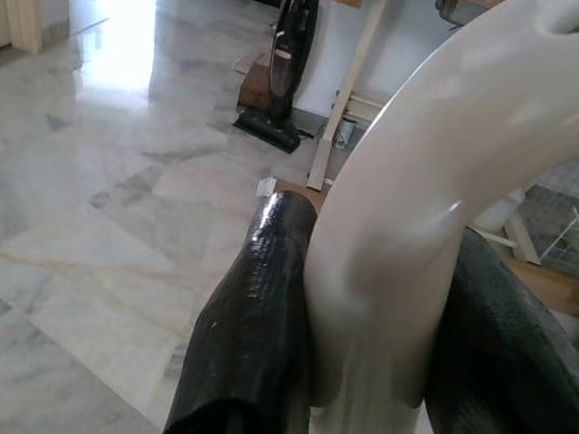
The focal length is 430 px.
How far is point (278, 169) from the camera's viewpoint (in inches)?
56.43

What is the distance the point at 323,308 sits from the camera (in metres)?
0.061

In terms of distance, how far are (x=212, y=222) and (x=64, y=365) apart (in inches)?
19.33

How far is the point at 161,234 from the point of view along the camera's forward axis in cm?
108.5

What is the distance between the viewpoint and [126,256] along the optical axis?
1007 mm

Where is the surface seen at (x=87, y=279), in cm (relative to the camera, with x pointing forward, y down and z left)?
(93.5, 13.5, 43.9)

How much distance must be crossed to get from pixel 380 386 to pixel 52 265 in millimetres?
1021

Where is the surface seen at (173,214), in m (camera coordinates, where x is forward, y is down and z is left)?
(1.150, -0.008, 0.308)

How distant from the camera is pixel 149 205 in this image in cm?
114.9

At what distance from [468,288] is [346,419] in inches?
1.18

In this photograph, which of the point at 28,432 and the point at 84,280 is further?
the point at 84,280

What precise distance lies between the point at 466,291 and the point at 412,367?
0.014 m

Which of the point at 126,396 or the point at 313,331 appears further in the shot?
the point at 126,396

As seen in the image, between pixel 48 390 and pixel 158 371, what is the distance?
189 millimetres

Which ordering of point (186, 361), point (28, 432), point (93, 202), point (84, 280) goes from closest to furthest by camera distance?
point (186, 361) → point (28, 432) → point (84, 280) → point (93, 202)

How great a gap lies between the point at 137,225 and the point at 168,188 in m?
0.172

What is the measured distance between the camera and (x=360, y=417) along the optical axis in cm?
7.3

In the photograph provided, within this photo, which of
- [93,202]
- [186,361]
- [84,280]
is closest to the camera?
[186,361]

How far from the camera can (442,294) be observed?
0.062 m

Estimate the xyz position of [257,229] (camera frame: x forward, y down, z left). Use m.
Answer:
(0.073, 0.002, 0.005)

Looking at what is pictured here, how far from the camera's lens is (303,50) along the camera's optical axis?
1.390m

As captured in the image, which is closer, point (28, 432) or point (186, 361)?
point (186, 361)

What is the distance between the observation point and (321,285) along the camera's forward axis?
6.1cm
